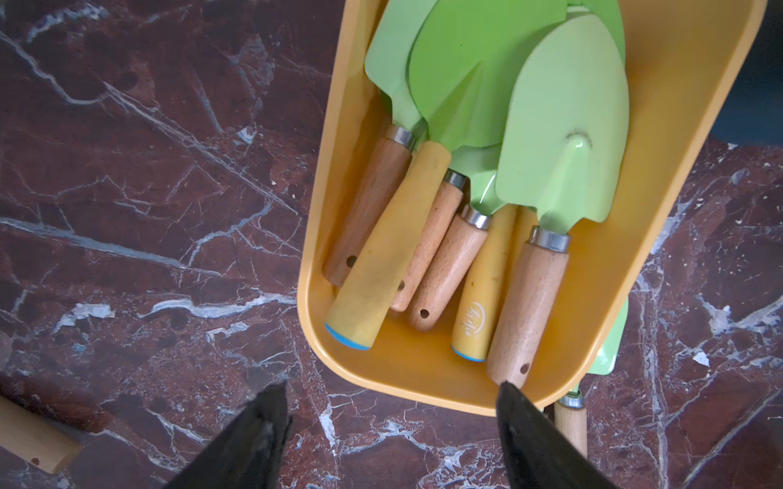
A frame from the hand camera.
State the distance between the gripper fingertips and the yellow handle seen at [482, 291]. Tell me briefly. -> Looks like 9.6 centimetres.
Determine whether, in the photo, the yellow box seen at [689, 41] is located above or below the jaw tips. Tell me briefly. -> The yellow box seen at [689, 41] appears above the jaw tips in the photo.
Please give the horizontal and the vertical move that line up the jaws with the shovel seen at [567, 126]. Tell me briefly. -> Go 8.9 centimetres to the right and 7.5 centimetres up.
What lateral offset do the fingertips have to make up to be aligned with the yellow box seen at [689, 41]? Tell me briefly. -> Just about 14.0 centimetres to the right.
